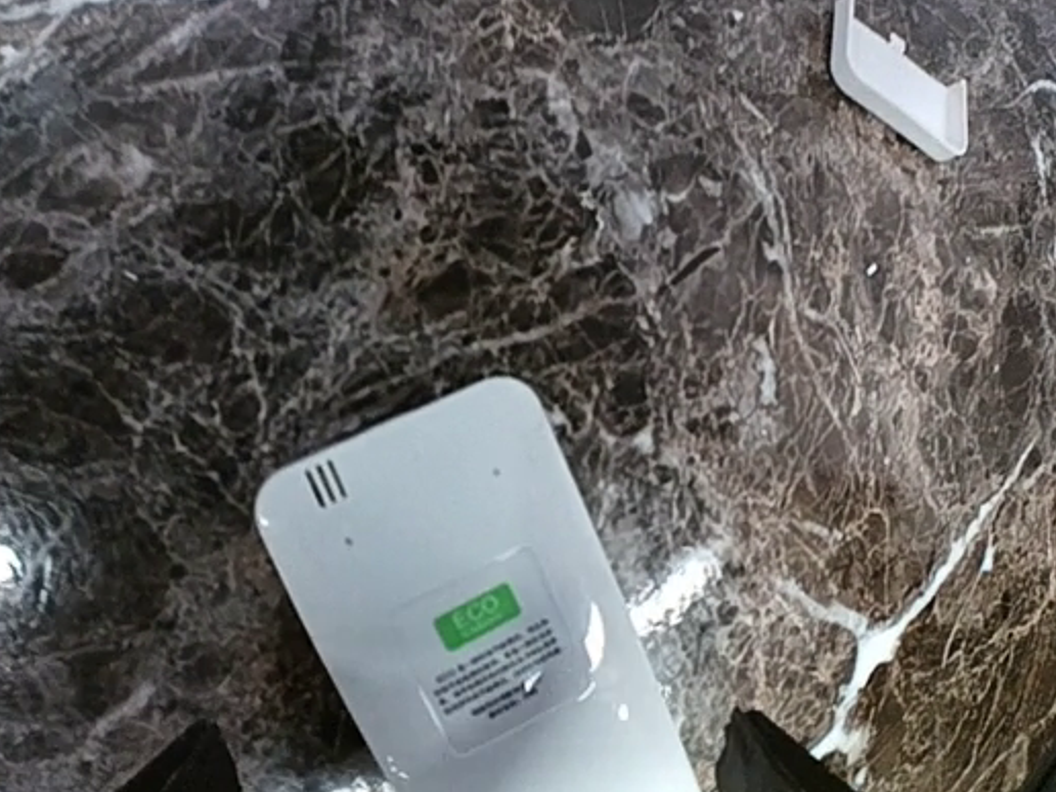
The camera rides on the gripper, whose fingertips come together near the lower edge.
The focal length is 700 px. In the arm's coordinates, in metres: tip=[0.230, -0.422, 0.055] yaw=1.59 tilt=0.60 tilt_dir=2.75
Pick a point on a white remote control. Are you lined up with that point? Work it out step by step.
White remote control: pixel (477, 641)
Spot straight below the gripper: (445, 710)
Error right in the image ~ 0.006 m
Error up in the image ~ 0.013 m
Image right, in the arm's axes = (cos(yaw), sin(yaw)) = (cos(1.59), sin(1.59)) = (-0.019, 1.000)
Image up, in the arm's axes = (-sin(yaw), cos(yaw)) = (-1.000, -0.019)
Move = error right * image right + error up * image up = 0.006 * (-0.019, 1.000) + 0.013 * (-1.000, -0.019) = (-0.013, 0.006) m
Goal = tip + move = (0.230, -0.422) + (-0.013, 0.006) = (0.217, -0.416) m
Length of the move = sqrt((-0.013)**2 + 0.006**2) = 0.014 m
Lined up (within 0.02 m)? 0.014 < 0.02, so yes
